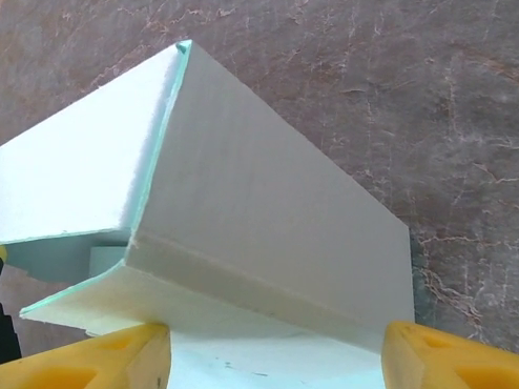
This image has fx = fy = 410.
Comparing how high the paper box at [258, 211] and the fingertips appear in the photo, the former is higher.
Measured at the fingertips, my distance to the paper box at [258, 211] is 1.3 inches.
